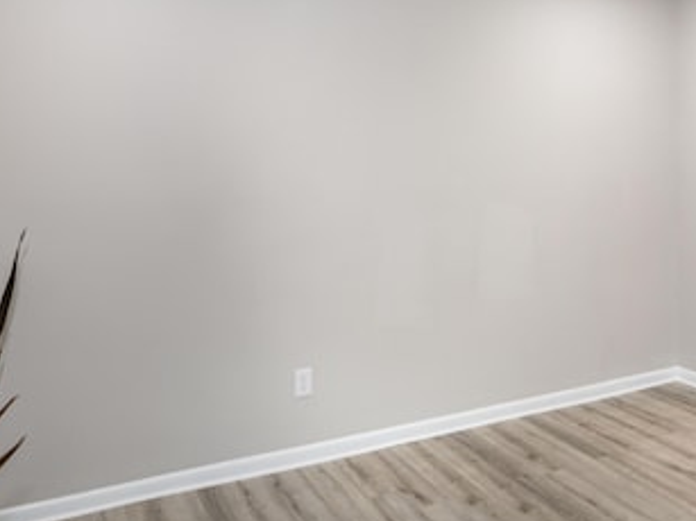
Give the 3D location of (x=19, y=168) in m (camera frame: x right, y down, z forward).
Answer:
(-1.21, -0.36, 2.99)

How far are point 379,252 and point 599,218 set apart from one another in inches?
54.0

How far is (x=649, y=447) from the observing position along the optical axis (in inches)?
137

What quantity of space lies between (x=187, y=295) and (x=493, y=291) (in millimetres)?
1534

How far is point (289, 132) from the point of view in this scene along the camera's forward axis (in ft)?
10.9

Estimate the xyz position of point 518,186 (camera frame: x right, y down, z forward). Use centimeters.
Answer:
(90, -39, 386)

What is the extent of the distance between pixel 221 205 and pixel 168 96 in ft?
1.61

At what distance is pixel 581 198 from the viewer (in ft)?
13.2

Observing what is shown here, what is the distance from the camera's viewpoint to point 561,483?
3189 mm

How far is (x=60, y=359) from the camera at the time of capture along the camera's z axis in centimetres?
312

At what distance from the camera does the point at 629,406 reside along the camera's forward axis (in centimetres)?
403

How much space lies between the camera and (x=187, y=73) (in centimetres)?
315

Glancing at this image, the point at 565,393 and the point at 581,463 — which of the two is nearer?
the point at 581,463

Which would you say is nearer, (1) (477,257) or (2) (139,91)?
(2) (139,91)

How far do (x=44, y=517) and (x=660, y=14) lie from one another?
12.9 feet

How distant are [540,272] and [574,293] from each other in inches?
10.6

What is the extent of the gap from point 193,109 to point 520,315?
77.2 inches

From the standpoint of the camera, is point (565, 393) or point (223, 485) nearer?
point (223, 485)

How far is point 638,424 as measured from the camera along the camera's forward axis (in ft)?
12.4

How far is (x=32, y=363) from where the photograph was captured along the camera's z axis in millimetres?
3090

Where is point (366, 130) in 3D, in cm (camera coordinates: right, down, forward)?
(9, -61, 348)
